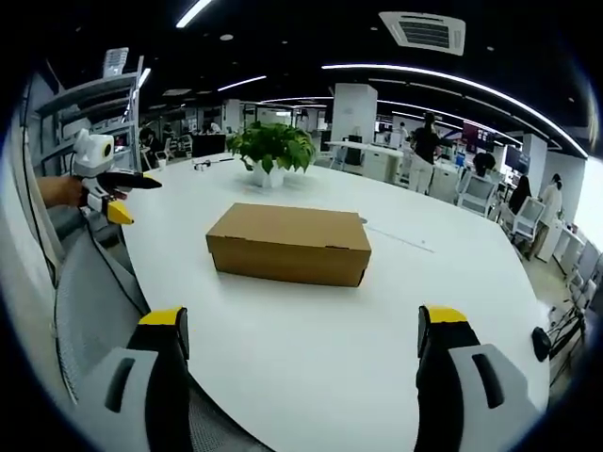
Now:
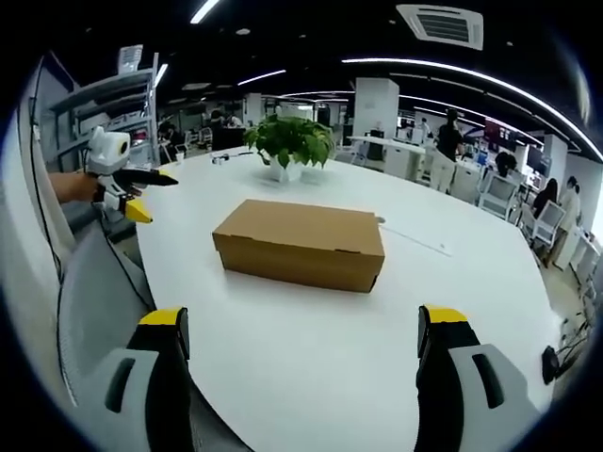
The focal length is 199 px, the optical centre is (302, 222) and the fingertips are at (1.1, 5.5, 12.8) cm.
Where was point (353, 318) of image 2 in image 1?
[345, 311]
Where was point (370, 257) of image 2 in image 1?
[358, 252]
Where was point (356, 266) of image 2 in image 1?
[345, 262]
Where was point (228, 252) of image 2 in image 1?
[221, 254]
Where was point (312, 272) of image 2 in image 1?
[303, 269]
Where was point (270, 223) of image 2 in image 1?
[262, 224]
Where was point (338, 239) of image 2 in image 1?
[327, 238]
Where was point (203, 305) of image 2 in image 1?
[199, 305]
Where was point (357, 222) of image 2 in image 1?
[343, 222]
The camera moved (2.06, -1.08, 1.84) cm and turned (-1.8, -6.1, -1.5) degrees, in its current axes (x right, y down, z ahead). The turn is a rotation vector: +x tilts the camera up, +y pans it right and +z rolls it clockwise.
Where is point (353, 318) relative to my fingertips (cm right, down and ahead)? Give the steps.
In image 1: (345, 311)
Lens distortion: too large to triangulate
Depth by eye ≈ 28.7 cm
Right of the camera ≈ 8.3 cm
Down from the camera ≈ 15.5 cm
Offset = (right, down, depth) - fingertips = (8.3, 15.5, 28.7) - (1.1, 5.5, 12.8) = (7.2, 10.0, 15.9) cm
Between the fingers? no
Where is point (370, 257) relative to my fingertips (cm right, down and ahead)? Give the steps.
In image 1: (358, 252)
Lens distortion: too large to triangulate
Depth by eye ≈ 29.0 cm
Right of the camera ≈ 10.4 cm
Down from the camera ≈ 5.3 cm
Offset = (right, down, depth) - fingertips = (10.4, 5.3, 29.0) - (1.1, 5.5, 12.8) = (9.3, -0.2, 16.2) cm
Between the fingers? no
